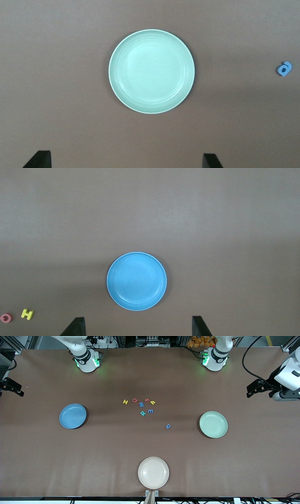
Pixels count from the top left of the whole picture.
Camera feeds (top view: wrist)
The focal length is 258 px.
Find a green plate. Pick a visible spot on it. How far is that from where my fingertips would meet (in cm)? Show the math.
Where the fingertips would meet: pixel (127, 166), depth: about 16.4 cm
Green plate: pixel (151, 71), depth: about 61.5 cm
Ahead = object depth - fingertip depth = 61.5 - 16.4 = 45.1 cm
Right of the fingertips: about 3.1 cm
Down from the fingertips: about -5.6 cm
Straight-line distance = sqrt(ahead^2 + right^2 + down^2) = sqrt(45.1^2 + 3.1^2 + (-5.6)^2) = 45.6 cm
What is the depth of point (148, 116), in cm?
63.9
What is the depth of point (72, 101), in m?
0.638
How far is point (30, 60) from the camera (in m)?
0.625
